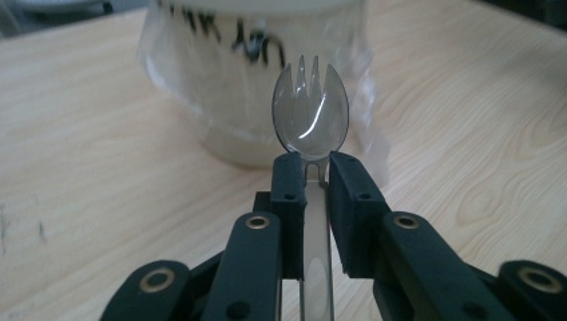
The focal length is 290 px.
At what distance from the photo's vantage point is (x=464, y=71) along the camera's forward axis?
34.1 cm

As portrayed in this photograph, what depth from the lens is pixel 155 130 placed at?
261 millimetres

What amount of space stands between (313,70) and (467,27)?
400 millimetres

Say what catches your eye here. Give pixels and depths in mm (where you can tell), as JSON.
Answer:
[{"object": "cup", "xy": [254, 66], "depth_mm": 153}, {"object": "clear plastic spork", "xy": [309, 111]}]

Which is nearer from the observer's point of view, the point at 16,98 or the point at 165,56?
the point at 165,56

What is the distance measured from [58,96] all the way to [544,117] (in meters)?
0.494

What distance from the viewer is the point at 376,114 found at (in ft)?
0.936

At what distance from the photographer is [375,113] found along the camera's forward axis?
0.286 m

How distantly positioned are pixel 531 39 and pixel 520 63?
79 millimetres

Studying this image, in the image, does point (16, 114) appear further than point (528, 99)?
No

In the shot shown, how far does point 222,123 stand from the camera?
0.179 metres

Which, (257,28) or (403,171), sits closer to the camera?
(257,28)

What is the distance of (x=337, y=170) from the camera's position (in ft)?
0.310

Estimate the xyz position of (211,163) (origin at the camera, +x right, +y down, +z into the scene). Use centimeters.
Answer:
(-5.9, 0.3, 24.0)

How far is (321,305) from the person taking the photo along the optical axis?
0.250 ft

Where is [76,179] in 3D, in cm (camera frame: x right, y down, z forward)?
(-16.2, 1.5, 22.5)

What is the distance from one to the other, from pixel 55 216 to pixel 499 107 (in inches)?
16.23

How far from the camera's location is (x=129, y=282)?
56mm
